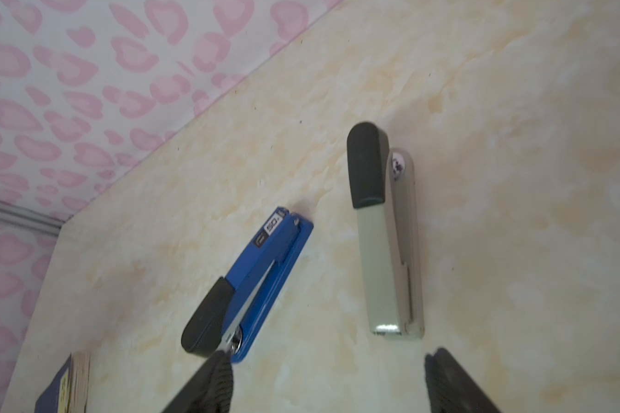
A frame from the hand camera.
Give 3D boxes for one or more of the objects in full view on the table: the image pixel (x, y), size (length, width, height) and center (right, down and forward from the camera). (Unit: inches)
gray stapler: [381, 176]; [5.7, 1.2, 2.6]; [2.3, 0.5, 9.2] in

